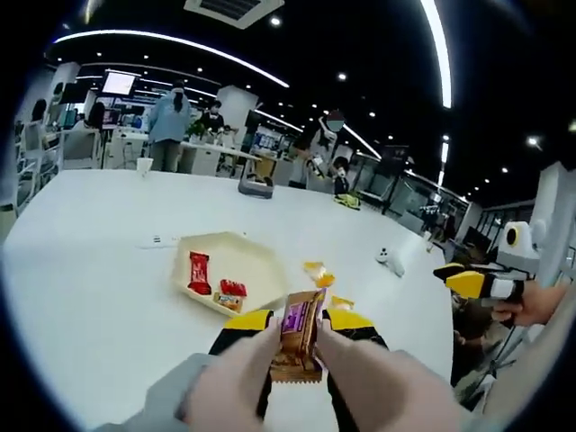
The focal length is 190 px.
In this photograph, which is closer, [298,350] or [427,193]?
[298,350]

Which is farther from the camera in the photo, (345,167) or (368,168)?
(368,168)

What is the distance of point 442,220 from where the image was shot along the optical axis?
3.75 metres

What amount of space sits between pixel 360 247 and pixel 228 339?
676mm

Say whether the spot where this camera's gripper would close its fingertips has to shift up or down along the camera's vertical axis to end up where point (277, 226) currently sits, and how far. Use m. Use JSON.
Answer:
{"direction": "up", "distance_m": 0.039}

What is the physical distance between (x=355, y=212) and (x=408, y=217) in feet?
14.09

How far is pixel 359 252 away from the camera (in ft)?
2.09

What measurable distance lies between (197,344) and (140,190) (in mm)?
554

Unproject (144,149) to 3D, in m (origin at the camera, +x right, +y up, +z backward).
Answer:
(-1.877, 0.915, -1.698)

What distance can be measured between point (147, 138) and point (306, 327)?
2.73 meters

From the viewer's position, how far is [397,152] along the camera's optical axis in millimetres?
1737

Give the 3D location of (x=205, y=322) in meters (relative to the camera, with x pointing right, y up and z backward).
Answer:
(-0.120, -0.135, -0.211)

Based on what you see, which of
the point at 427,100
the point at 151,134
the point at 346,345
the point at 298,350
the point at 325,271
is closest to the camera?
the point at 346,345

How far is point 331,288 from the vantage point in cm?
39.0

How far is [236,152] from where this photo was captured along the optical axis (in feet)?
9.84

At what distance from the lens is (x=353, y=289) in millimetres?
411

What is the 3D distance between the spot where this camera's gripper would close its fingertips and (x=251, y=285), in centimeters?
20.9

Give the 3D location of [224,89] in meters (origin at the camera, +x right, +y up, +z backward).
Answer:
(-1.987, 3.799, -4.173)

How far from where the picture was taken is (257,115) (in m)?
3.40

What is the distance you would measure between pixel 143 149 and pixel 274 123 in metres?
4.33

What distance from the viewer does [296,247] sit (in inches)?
20.51

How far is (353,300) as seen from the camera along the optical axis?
372 millimetres

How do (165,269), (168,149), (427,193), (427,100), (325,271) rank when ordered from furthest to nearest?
(427,193) > (427,100) > (168,149) > (325,271) > (165,269)

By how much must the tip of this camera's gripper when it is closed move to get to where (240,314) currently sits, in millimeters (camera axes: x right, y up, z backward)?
(-65, -65, -88)

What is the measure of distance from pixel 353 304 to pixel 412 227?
5165mm

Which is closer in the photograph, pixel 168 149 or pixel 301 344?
pixel 301 344

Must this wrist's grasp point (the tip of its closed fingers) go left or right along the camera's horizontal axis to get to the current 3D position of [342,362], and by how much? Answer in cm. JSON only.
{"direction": "right", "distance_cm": 2.4}
